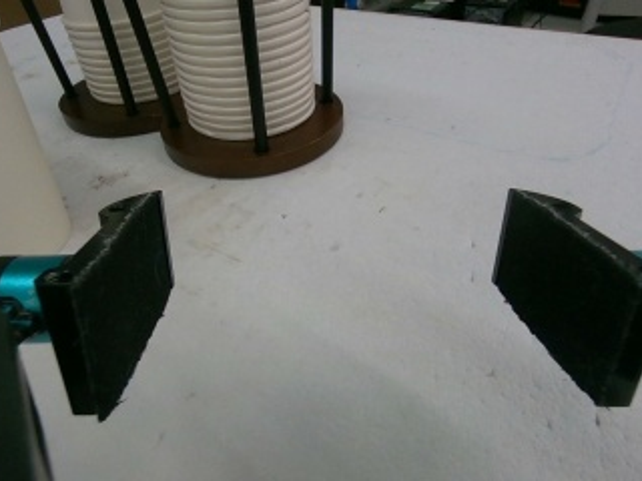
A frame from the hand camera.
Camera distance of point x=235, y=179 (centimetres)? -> Around 22.4 cm.
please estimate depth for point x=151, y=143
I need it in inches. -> Around 10.2 in.
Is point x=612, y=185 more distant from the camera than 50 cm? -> No.
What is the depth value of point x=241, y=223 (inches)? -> Around 7.8 in.
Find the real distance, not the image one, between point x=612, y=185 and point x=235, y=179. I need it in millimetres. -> Around 179 mm.
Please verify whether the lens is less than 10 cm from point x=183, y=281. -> No.
